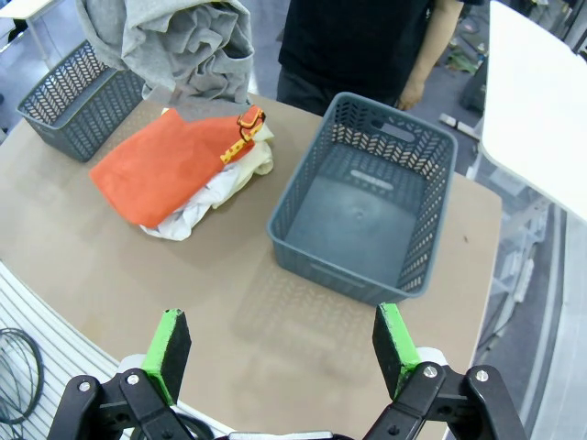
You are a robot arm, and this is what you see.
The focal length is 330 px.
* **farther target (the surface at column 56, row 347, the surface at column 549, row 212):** the surface at column 549, row 212
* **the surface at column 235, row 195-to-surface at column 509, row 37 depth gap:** 367 millimeters
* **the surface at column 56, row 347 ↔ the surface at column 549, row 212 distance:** 2381 millimeters
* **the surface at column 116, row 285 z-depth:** 505 millimeters
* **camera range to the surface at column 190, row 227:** 537 millimeters
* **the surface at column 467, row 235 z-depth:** 573 millimeters
